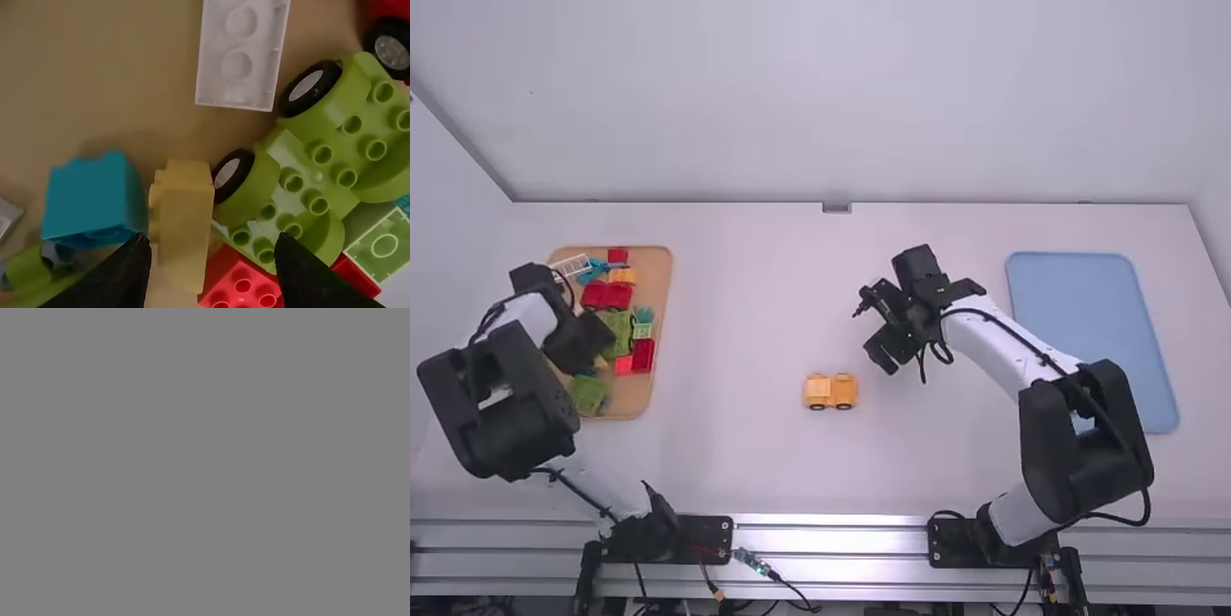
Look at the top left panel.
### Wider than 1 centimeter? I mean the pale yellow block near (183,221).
yep

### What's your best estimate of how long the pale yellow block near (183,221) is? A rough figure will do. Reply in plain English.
About 5 centimeters.

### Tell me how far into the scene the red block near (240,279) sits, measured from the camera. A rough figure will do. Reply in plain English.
Maybe 12 centimeters.

